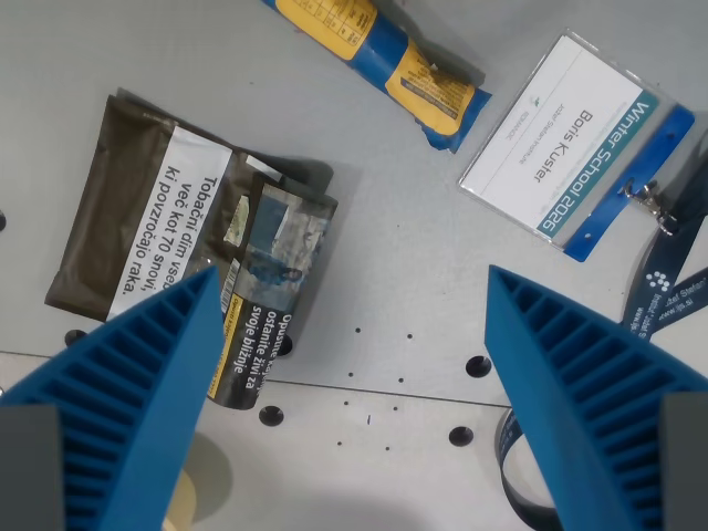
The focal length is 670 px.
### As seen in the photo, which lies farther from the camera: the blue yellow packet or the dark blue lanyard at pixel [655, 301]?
the dark blue lanyard

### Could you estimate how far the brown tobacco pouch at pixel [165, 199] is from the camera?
417 millimeters

